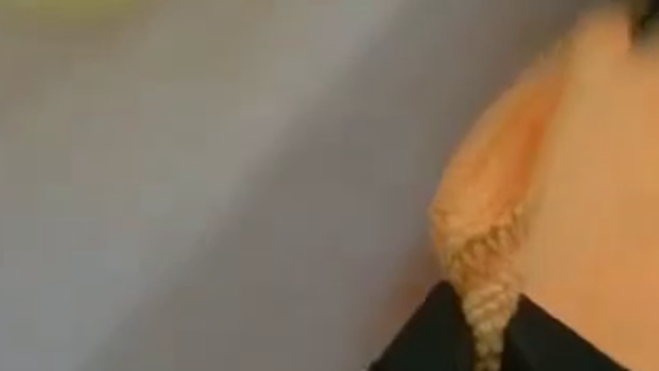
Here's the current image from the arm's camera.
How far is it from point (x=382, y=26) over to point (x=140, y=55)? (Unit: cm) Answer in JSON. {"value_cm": 6.4}
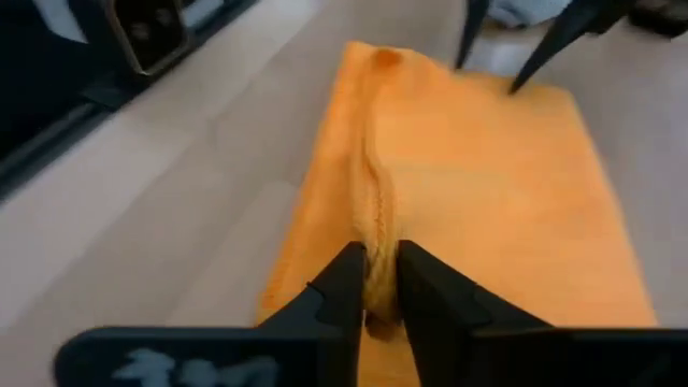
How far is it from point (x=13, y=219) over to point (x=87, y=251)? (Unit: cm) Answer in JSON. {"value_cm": 3.6}
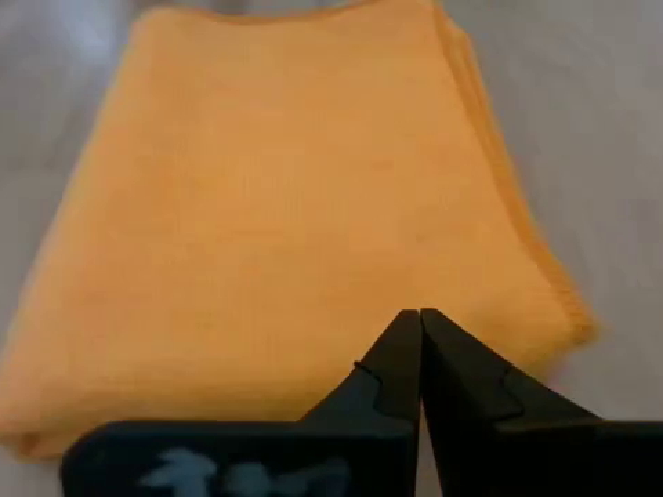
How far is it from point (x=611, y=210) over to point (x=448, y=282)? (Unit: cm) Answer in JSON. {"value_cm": 6.9}
